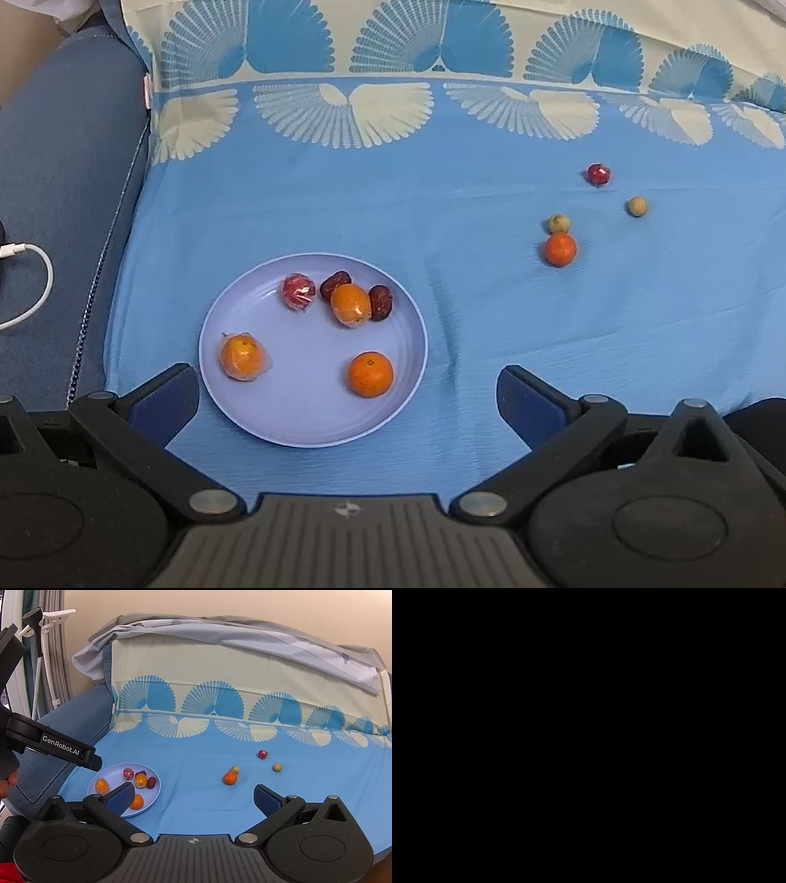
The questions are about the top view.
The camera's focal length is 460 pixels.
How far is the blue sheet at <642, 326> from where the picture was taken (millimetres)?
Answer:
Estimated at 419 millimetres.
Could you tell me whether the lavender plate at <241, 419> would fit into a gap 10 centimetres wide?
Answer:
No
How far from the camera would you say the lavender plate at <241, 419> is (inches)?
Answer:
Close to 13.8 inches.
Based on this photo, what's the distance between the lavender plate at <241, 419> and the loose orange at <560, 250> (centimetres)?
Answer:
I'd say 36.9 centimetres.
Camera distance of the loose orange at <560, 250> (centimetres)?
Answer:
Close to 46.9 centimetres.
